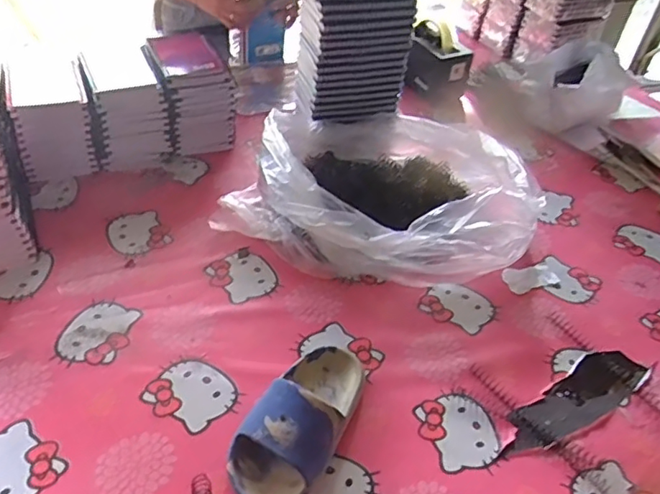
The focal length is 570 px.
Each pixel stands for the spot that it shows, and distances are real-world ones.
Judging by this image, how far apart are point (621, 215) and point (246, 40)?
2.400 ft

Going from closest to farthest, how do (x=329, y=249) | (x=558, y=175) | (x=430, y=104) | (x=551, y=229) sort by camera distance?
(x=329, y=249), (x=551, y=229), (x=558, y=175), (x=430, y=104)

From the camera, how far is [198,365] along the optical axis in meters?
0.586

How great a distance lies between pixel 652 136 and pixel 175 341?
32.59 inches

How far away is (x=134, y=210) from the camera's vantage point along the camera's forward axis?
0.759 meters

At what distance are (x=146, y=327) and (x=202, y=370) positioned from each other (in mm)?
88

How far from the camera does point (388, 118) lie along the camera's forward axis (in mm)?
817

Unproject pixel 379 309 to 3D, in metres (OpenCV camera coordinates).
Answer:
(0.057, 0.072, 0.651)

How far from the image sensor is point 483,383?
0.591 m

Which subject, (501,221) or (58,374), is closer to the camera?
(58,374)

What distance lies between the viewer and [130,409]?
54.6 cm

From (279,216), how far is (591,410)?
0.407 meters

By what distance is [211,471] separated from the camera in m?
0.502

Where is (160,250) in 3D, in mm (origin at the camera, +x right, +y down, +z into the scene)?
(-212, 5, 710)

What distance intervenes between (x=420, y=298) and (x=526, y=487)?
23.6 cm

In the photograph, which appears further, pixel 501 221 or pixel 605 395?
pixel 501 221

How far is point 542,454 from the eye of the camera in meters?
0.540

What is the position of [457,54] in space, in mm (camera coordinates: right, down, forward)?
(232, -349, 1027)

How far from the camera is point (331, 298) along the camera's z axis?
661 millimetres

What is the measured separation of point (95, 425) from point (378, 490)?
0.269m

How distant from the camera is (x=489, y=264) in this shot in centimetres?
69.5

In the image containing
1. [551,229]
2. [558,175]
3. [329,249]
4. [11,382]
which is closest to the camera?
[11,382]
